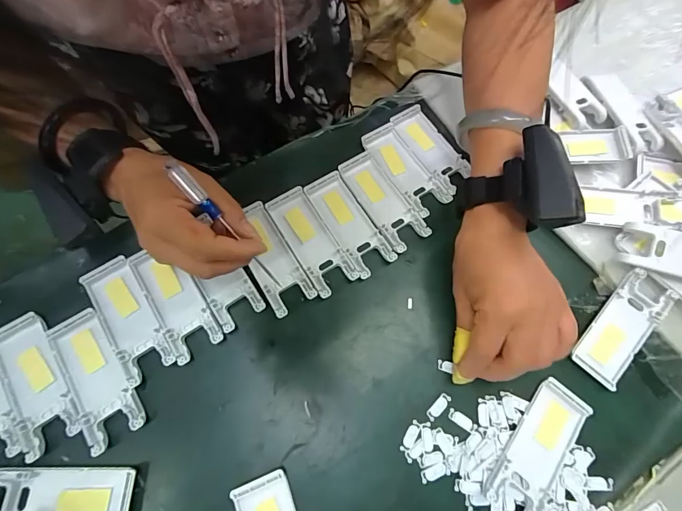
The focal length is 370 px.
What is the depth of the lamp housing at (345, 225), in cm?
35.4
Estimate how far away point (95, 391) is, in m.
0.289
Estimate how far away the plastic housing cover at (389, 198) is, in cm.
36.3
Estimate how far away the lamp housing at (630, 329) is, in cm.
31.9
